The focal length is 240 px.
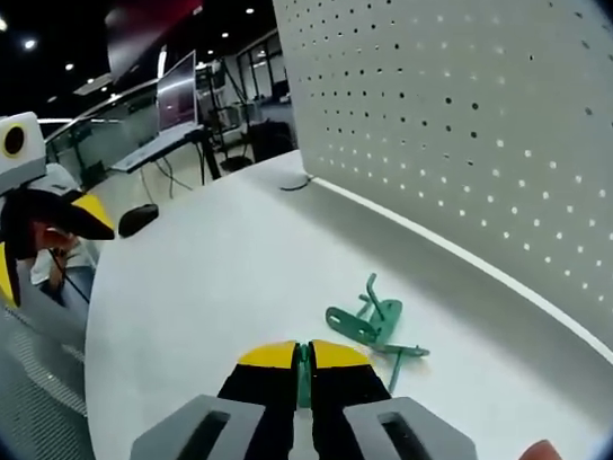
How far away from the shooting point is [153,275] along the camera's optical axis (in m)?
0.262

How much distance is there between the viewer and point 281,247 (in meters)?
0.276

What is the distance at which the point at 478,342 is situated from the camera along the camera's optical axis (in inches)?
5.37

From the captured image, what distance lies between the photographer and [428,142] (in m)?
0.196

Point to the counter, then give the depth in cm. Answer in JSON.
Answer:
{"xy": [198, 279], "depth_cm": 24.7}

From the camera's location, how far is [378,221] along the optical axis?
0.288 metres

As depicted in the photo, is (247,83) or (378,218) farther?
(247,83)

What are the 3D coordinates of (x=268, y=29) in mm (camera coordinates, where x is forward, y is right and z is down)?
(3758, -803, -4347)

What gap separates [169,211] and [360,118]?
15.20 inches

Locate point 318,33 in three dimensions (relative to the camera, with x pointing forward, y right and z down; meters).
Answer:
(0.227, 0.016, -0.252)

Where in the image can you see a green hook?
[303, 376]

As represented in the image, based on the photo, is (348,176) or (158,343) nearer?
(158,343)

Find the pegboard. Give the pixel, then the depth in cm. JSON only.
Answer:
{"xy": [480, 121], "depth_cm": 14.0}

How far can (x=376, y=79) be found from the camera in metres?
0.207

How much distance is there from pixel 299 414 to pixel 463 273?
0.632ft

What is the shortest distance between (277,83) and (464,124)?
112.25 inches

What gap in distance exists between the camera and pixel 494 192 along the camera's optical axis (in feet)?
0.515

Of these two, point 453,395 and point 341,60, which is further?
point 341,60

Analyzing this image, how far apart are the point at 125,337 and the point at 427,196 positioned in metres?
0.359

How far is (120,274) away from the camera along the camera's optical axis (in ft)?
0.893
